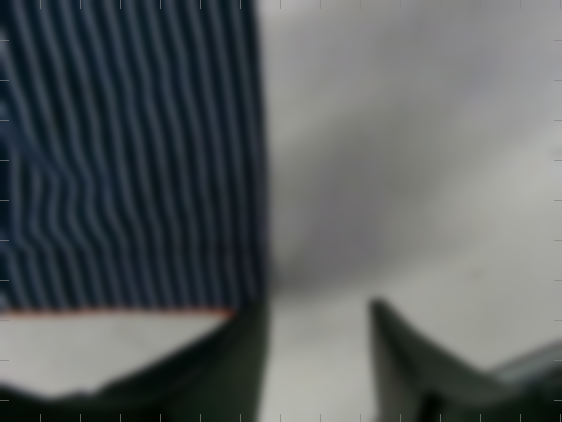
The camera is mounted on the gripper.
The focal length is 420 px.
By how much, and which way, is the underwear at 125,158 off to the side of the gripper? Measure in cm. Left 7.0 centimeters
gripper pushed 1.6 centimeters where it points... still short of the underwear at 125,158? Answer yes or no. Yes
